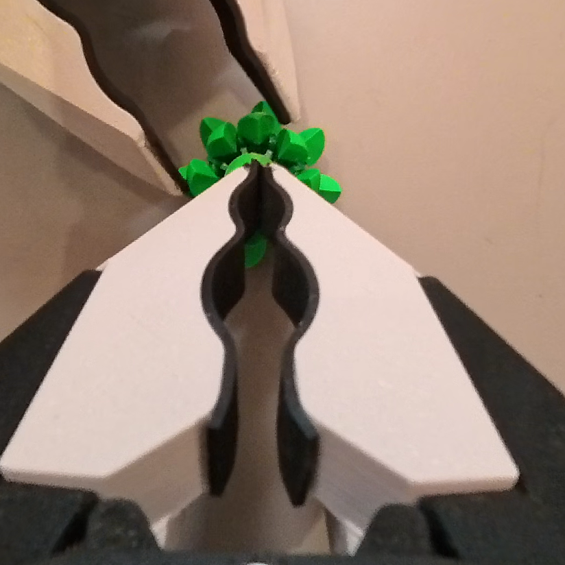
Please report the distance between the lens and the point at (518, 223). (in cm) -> About 18.2 centimetres.
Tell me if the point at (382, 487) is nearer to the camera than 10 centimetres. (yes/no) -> Yes.
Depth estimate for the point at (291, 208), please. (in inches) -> About 4.4 inches.
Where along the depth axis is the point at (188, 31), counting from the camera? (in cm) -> About 18.2 centimetres.
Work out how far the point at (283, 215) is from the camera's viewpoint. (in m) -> About 0.116 metres.
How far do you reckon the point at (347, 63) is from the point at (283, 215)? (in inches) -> About 3.6 inches.
